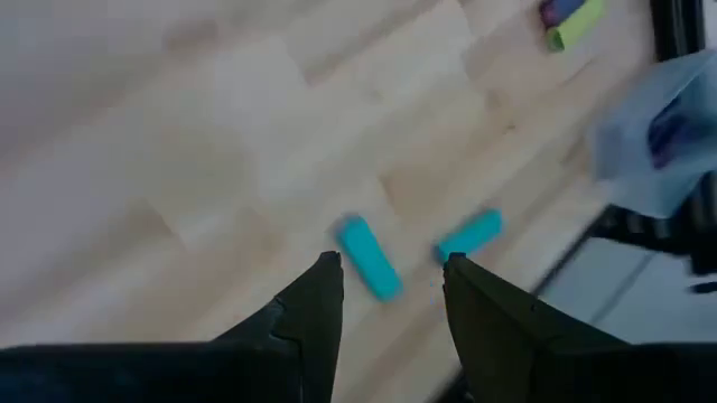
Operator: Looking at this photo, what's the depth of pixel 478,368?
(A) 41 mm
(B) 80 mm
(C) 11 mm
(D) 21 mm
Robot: B
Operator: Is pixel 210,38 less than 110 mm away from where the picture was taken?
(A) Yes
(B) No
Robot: B
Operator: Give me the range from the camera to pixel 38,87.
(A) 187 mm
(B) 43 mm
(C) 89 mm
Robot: A
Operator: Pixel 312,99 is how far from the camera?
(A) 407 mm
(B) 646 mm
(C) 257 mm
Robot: C
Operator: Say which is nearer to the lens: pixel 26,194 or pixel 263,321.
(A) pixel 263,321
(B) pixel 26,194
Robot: A
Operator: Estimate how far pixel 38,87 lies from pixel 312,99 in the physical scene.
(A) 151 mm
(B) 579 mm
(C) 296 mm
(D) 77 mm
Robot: A
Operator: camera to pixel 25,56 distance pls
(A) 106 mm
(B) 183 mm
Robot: B
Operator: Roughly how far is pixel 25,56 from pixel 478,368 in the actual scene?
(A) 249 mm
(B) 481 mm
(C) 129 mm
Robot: A
